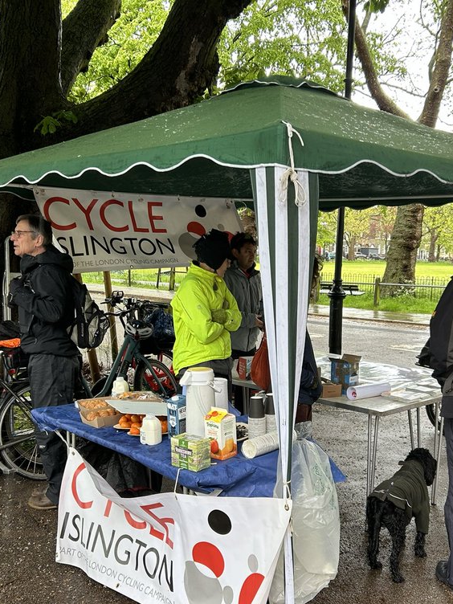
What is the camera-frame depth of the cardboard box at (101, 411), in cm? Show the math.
Opposite edges: (79, 413), (120, 413)
Actual size across the view ≈ 22.8 cm
Size in the image = 120 - 79 = 41 px
Focal length ≈ 590 px
Depth = focal length * actual size / size in the image = 590 * 22.8 / 41 = 328.1 cm
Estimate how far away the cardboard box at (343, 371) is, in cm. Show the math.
Opposite edges: (344, 353), (344, 390)
Actual size across the view ≈ 25.3 cm
Size in the image = 390 - 353 = 37 px
Depth = focal length * actual size / size in the image = 590 * 25.3 / 37 = 403.4 cm
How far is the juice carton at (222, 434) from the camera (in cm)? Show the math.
Opposite edges: (219, 408), (220, 460)
Actual size across the view ≈ 24.6 cm
Size in the image = sqrt((220 - 219)^2 + (460 - 408)^2) = 52 px
Depth = focal length * actual size / size in the image = 590 * 24.6 / 52 = 279.1 cm
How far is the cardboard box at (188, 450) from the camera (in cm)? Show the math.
Opposite edges: (170, 452), (210, 452)
Actual size across the view ≈ 17.7 cm
Size in the image = 210 - 170 = 40 px
Depth = focal length * actual size / size in the image = 590 * 17.7 / 40 = 261.1 cm
